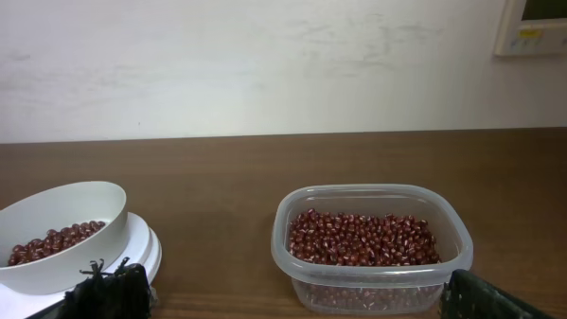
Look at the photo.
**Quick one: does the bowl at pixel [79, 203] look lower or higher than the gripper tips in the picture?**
higher

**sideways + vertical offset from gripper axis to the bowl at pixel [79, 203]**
left by 0.235 m and down by 0.095 m

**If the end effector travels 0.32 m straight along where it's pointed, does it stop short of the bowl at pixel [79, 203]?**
no

